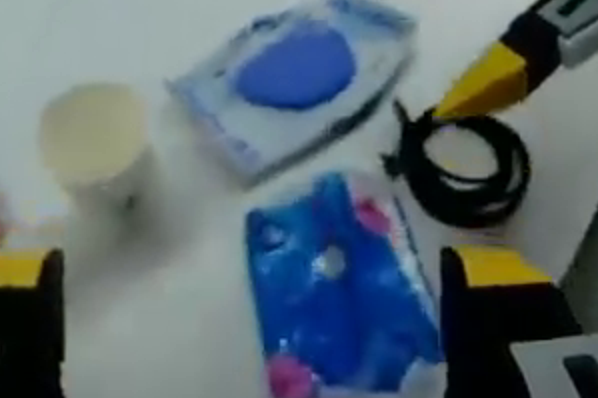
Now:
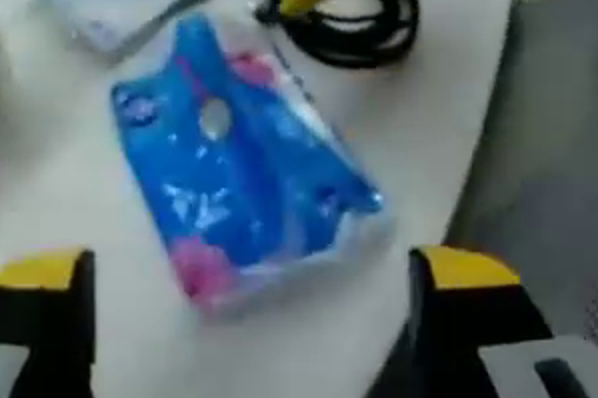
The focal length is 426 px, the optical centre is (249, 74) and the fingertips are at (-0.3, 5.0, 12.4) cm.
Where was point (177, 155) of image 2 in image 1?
[294, 283]
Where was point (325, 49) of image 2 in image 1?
[437, 204]
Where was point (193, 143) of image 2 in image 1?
[309, 276]
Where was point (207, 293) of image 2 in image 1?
out of view
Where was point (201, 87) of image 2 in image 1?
[327, 233]
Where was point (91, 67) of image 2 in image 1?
[229, 184]
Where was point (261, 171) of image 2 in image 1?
[358, 311]
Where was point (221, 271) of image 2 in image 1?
[305, 384]
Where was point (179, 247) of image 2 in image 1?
[275, 358]
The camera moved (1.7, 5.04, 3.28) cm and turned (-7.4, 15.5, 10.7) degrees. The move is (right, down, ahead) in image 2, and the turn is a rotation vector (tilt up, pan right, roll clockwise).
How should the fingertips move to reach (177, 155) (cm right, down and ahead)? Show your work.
Same point in image 1: (294, 283)
Lens distortion: too large to triangulate
Depth: about 19.6 cm
Right of the camera = (x - centre x) * depth / focal length = (177 - 249) * 19.6 / 426 = -3.3 cm
Down from the camera = (y - centre y) * depth / focal length = (155 - 74) * 19.6 / 426 = 3.7 cm
From the fingertips = (right, down, depth) - fingertips = (-3.3, 3.7, 19.6) - (-0.3, 5.0, 12.4) = (-3.0, -1.3, 7.2) cm
Between the fingers? no
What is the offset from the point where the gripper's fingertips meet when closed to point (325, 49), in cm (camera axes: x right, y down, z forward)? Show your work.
Same point in image 1: (437, 204)
Lens distortion: too large to triangulate
Depth: about 25.9 cm
Right of the camera = (x - centre x) * depth / focal length = (325 - 249) * 25.9 / 426 = 4.6 cm
Down from the camera = (y - centre y) * depth / focal length = (49 - 74) * 25.9 / 426 = -1.5 cm
From the fingertips = (right, down, depth) - fingertips = (4.6, -1.5, 25.9) - (-0.3, 5.0, 12.4) = (4.9, -6.5, 13.5) cm
Between the fingers? no
